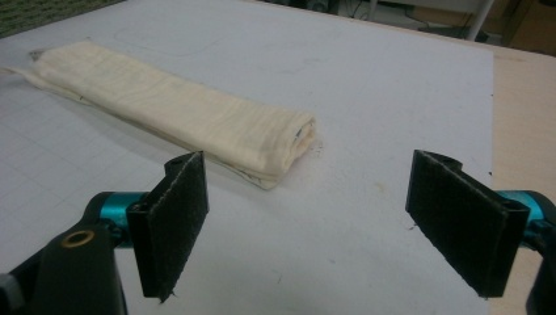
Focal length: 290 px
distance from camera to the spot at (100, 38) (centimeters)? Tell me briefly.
Somewhere near 38.8cm.
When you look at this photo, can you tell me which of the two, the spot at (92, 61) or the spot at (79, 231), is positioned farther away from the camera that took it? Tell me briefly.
It's the spot at (92, 61).
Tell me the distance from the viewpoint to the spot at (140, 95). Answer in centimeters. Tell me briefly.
Close to 25.3cm.
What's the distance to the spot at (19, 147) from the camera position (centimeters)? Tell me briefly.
Somewhere near 23.0cm.
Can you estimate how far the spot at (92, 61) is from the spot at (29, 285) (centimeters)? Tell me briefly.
approx 30.7cm
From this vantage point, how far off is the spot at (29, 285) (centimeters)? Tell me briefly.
Approximately 6.0cm.
